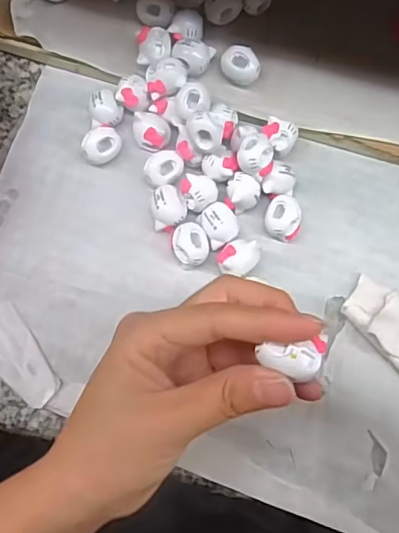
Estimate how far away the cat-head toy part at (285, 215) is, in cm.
30.9
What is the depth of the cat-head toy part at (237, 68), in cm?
32.9
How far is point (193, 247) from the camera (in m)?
0.293
